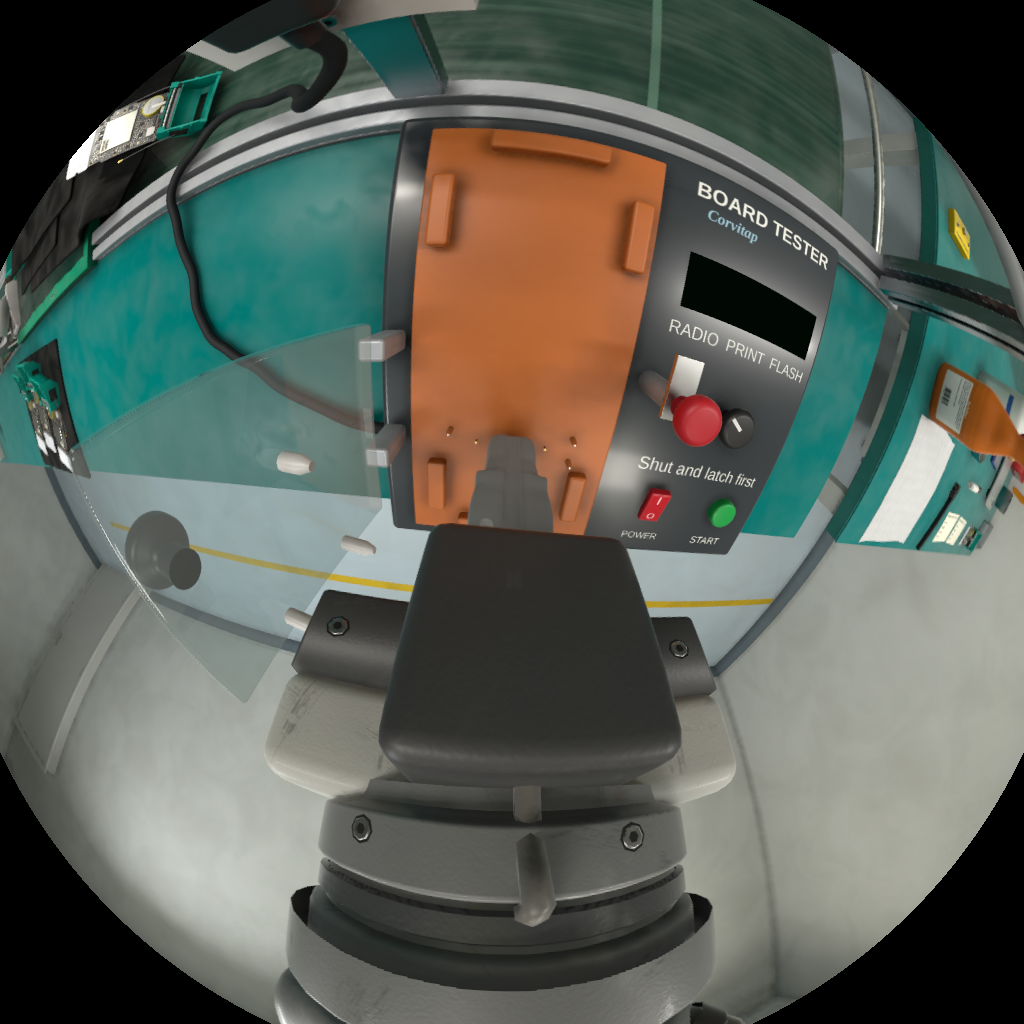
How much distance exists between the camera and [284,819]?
938mm

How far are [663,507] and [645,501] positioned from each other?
12 mm

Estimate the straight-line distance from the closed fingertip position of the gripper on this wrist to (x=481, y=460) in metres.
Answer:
0.019

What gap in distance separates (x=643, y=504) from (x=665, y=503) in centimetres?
1.4

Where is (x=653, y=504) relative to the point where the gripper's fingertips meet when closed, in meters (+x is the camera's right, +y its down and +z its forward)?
(0.086, 0.025, 0.027)

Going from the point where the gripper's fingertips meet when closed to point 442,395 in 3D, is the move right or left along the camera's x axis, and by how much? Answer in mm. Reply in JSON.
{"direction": "left", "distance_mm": 33}

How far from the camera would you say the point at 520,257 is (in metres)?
0.117

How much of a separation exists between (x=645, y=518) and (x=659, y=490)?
22mm

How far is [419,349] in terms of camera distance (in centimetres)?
14.2

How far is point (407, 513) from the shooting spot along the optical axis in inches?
8.09

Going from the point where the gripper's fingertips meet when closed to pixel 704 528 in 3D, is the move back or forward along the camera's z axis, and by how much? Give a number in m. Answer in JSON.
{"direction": "forward", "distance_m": 0.046}

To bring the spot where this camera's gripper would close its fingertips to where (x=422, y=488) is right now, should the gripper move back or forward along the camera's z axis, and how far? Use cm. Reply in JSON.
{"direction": "forward", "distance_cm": 2.2}

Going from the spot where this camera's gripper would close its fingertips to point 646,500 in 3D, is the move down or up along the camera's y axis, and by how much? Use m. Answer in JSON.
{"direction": "down", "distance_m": 0.023}

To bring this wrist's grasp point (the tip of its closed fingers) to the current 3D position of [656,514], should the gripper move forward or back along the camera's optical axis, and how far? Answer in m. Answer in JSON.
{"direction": "forward", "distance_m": 0.033}

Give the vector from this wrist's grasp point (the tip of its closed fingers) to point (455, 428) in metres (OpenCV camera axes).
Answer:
(-0.028, -0.012, 0.000)

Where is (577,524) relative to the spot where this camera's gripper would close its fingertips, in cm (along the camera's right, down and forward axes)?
(4.0, 3.7, 3.6)

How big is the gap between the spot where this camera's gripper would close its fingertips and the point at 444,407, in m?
0.039

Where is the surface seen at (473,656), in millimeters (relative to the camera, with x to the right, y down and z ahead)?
(-4, 15, 33)

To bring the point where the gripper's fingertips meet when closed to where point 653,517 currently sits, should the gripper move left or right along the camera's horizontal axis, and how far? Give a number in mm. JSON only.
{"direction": "right", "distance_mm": 89}

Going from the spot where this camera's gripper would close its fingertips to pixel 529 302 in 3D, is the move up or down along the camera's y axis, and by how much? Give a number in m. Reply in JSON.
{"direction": "up", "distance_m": 0.062}
